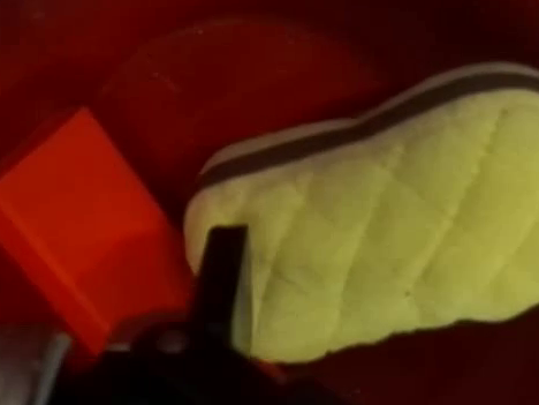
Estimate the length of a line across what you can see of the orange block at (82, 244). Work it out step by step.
Real span: about 3.1 cm
Endpoints: (30, 283), (151, 194)
Span in the image = sqrt((151 - 30)^2 + (283 - 194)^2) = 150 px
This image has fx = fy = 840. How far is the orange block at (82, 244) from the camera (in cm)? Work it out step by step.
Distance from the camera = focal length * real span / span in the image = 840 * 3.1 / 150 = 17.4 cm
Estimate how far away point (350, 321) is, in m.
0.170
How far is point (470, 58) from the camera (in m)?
0.189
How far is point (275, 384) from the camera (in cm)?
9.8
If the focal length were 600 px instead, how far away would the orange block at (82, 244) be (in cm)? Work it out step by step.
Distance from the camera = focal length * real span / span in the image = 600 * 3.1 / 150 = 12.4 cm
